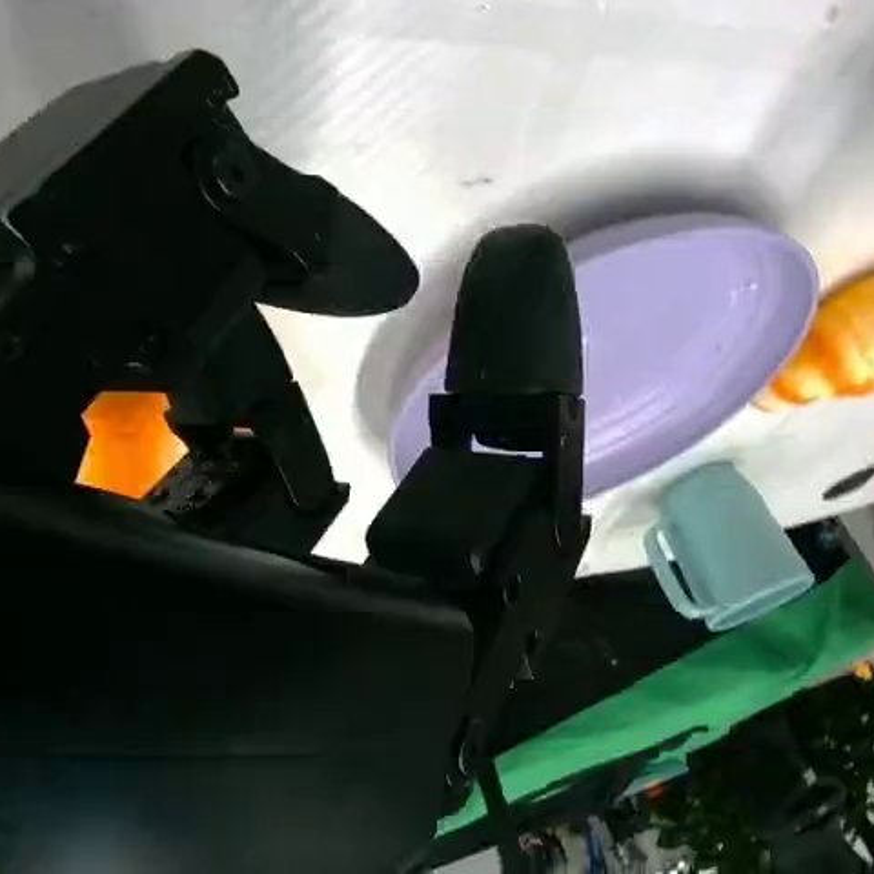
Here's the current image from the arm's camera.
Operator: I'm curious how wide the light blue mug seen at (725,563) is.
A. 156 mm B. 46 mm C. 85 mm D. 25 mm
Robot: C. 85 mm
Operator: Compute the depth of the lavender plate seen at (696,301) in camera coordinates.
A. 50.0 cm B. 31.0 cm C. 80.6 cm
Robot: B. 31.0 cm
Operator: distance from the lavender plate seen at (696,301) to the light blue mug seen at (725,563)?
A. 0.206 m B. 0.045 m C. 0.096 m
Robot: A. 0.206 m
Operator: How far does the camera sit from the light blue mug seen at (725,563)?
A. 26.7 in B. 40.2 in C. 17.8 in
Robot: C. 17.8 in
